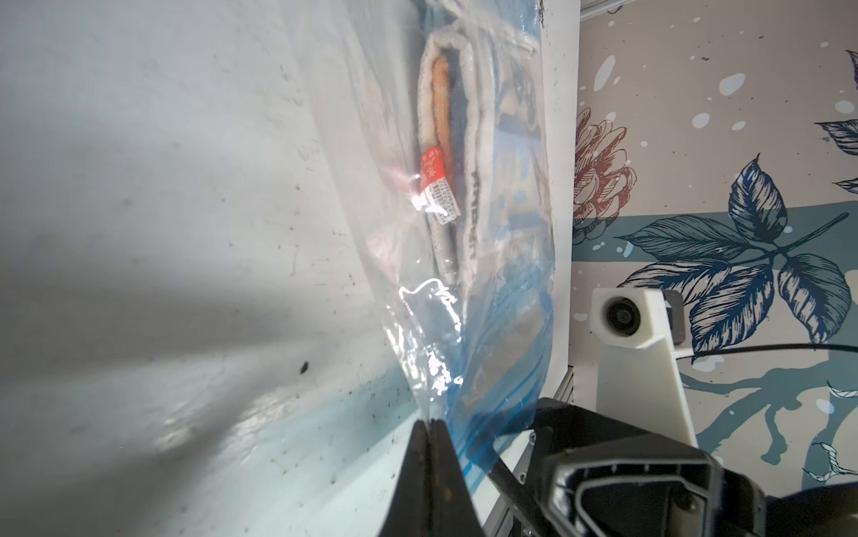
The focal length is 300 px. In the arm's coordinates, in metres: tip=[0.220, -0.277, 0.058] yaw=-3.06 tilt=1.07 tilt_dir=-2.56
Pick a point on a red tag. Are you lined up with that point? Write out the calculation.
Red tag: pixel (434, 172)
Going straight down, the gripper lands at: (333, 398)
Offset right in the picture ~ 0.052 m
Offset up in the picture ~ 0.091 m
Picture right, in the arm's axes = (cos(yaw), sin(yaw)) = (cos(-3.06), sin(-3.06)) = (-0.997, -0.082)
Picture up, in the arm's axes = (-sin(yaw), cos(yaw)) = (0.082, -0.997)
Move = offset right * picture right + offset up * picture up = 0.052 * (-0.997, -0.082) + 0.091 * (0.082, -0.997) = (-0.044, -0.095) m
Target = tip + move = (0.220, -0.277) + (-0.044, -0.095) = (0.176, -0.372) m
Length of the move = sqrt((-0.044)**2 + (-0.095)**2) = 0.105 m
Lined up (within 0.02 m)? 0.105 >= 0.02, so no
